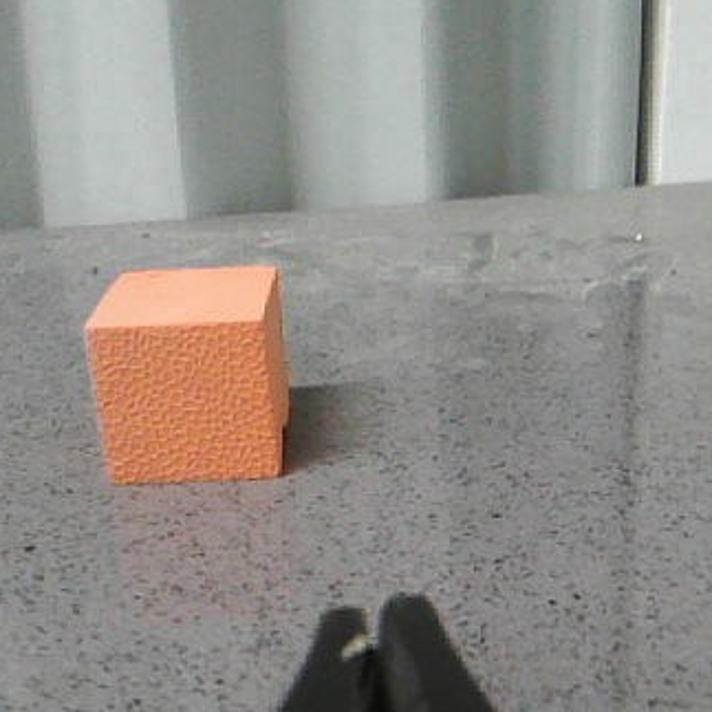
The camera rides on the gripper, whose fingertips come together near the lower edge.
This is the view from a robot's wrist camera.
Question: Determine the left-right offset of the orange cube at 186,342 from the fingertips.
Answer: Laterally, the orange cube at 186,342 lies away from the gripper tips by 6.6 cm to the left.

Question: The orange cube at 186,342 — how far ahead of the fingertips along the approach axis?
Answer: Depth-wise, along the approach, the orange cube at 186,342 lies in front of the fingers by 24.4 cm.

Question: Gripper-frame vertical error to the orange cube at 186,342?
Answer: The TCP, moving up or down in the tool frame to center on the orange cube at 186,342, needs to go 4.1 cm down.

